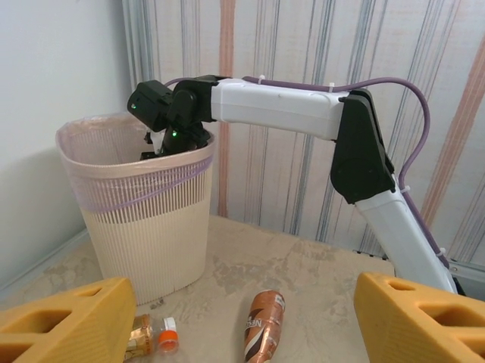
Question: Give the horizontal offset in the image from the fingertips to the bottle seen at [265, 319].
Answer: The horizontal offset in the image from the tool tip to the bottle seen at [265, 319] is 39 millimeters to the right.

Question: How far left/right must the TCP travel to sit in line with the wastebasket?
Answer: Relative to the jaws, the side-to-side position of the wastebasket is 147 millimeters to the left.

Question: Gripper frame: the bottle seen at [265, 319]'s up/down offset from the tool axis?
Answer: From the hand camera's perspective, the bottle seen at [265, 319] is offset from the gripper centerline by 338 millimeters down.

Question: how far is the bottle seen at [265, 319] in front of gripper along the direction its pointing
Answer: Along the tool axis, the bottle seen at [265, 319] sits beyond the tool tip by 257 millimeters.

